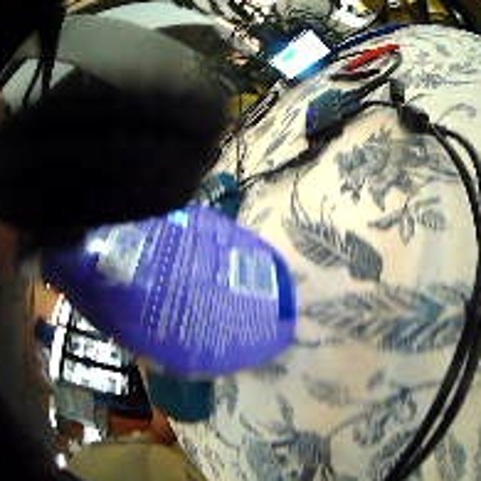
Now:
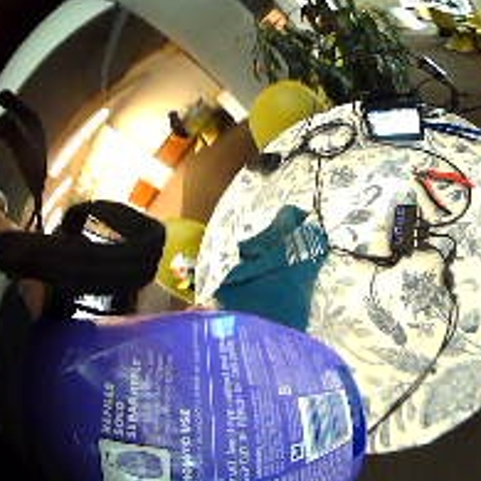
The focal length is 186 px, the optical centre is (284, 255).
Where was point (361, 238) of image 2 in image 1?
[278, 158]
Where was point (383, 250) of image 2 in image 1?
[300, 148]
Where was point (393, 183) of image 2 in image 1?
[310, 98]
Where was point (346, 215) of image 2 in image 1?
[265, 151]
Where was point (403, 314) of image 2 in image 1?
[355, 212]
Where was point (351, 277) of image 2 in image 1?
[268, 207]
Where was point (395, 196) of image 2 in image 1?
[313, 103]
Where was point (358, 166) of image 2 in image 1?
[279, 111]
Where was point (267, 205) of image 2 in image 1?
hidden
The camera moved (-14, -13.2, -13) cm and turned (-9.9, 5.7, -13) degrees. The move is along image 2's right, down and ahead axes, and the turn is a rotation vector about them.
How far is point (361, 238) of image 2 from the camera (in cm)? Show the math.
In image 1: (278, 158)
Lens distortion: too large to triangulate
Depth ≈ 33.4 cm
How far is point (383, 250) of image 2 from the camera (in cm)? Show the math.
In image 1: (300, 148)
Lens distortion: too large to triangulate
Depth ≈ 30.2 cm
